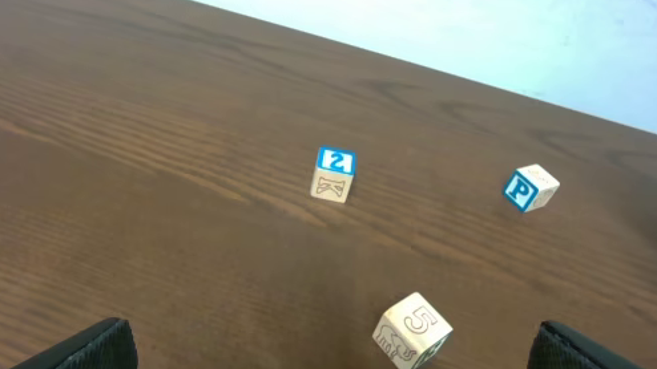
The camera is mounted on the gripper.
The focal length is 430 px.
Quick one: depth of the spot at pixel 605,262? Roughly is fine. Around 36 cm.
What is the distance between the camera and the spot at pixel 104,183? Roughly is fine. Close to 31 cm.
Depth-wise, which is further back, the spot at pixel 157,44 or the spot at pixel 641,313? The farther one is the spot at pixel 157,44.
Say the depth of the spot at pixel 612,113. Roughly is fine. The camera is 60 cm from the spot at pixel 612,113.
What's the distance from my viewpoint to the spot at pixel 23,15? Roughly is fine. Approximately 48 cm.
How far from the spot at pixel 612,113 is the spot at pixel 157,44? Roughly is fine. ~60 cm
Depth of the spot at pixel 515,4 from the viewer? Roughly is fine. It's 55 cm away.
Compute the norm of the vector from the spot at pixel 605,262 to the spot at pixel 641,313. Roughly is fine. My estimate is 5 cm.
